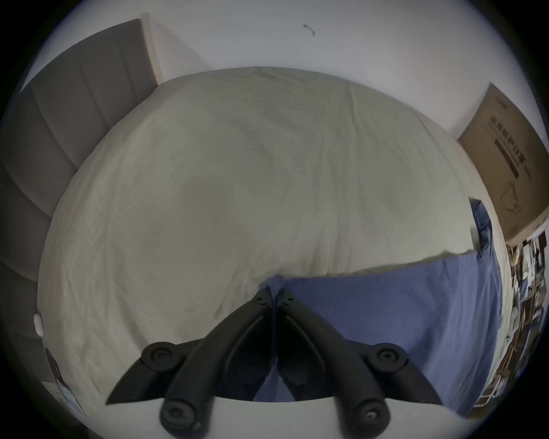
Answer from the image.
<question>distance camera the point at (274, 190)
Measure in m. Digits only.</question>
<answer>0.15</answer>
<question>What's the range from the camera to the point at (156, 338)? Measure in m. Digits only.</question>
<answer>0.08</answer>
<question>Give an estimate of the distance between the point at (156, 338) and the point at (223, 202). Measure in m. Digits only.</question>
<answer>0.13</answer>
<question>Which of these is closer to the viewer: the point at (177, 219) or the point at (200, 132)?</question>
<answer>point at (177, 219)</answer>
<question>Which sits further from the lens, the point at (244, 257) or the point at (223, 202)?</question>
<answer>point at (223, 202)</answer>
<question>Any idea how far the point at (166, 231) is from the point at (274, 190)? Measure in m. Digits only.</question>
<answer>0.11</answer>
